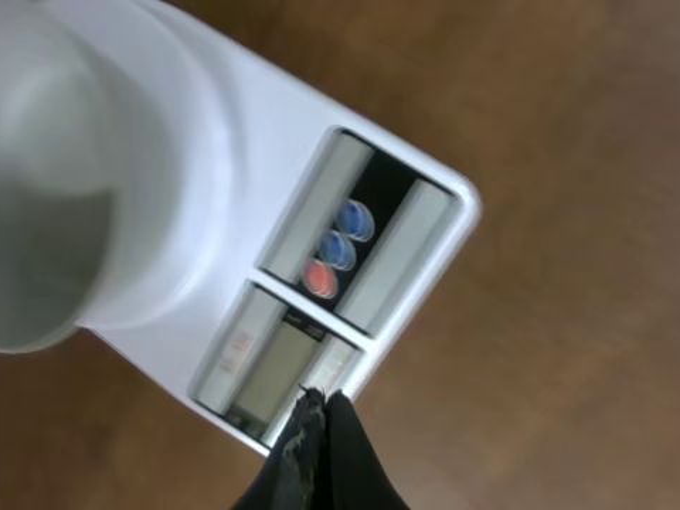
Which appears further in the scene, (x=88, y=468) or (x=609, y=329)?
(x=88, y=468)

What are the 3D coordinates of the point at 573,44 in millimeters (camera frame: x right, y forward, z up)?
(86, 169, 77)

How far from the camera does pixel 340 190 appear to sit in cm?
18.1

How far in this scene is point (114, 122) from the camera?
18.3 cm

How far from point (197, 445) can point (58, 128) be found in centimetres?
17.1

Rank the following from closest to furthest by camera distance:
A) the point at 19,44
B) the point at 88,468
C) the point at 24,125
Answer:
the point at 19,44 < the point at 24,125 < the point at 88,468

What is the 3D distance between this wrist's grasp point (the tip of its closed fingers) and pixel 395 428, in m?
0.128

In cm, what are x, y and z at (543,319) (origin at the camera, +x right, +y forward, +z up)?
(8.2, 18.5, -2.6)

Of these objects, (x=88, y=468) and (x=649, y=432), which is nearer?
(x=649, y=432)

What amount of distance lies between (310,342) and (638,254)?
13.2 cm

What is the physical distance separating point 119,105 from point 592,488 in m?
0.247

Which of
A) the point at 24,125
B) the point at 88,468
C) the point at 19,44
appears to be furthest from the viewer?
the point at 88,468

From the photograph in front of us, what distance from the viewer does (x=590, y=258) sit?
0.582 ft

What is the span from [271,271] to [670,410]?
166mm

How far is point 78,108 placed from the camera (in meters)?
0.187

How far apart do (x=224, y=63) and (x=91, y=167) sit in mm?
71

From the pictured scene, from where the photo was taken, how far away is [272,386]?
20.6 cm

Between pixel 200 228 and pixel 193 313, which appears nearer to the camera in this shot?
pixel 200 228

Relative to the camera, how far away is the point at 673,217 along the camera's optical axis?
0.550ft

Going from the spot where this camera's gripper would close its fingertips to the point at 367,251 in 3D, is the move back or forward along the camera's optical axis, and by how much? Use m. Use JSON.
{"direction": "forward", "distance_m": 0.089}

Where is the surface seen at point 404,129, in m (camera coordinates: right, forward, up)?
(0.027, 0.191, 0.052)

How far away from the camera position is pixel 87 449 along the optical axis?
27.2cm

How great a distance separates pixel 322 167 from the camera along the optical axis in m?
0.181

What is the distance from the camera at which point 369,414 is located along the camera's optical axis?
0.214m

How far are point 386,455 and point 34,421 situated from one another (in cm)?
22.4

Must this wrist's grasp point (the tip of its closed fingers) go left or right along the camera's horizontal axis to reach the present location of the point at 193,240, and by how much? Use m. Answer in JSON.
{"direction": "left", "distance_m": 0.057}

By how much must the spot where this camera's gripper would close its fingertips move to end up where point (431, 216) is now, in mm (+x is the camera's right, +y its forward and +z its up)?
(37, 81, 49)
